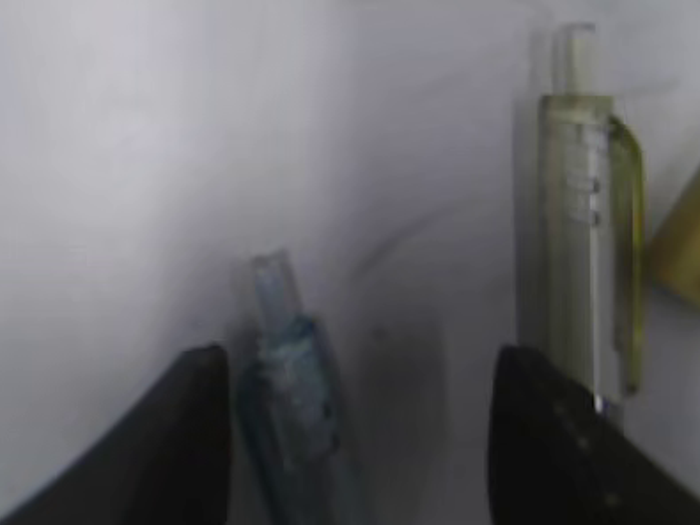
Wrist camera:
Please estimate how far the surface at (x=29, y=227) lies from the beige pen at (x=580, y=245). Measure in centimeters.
about 8.4cm

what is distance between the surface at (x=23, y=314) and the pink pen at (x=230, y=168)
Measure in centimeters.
not in frame

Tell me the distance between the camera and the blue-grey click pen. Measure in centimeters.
about 13.7cm

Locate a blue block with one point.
blue block not found

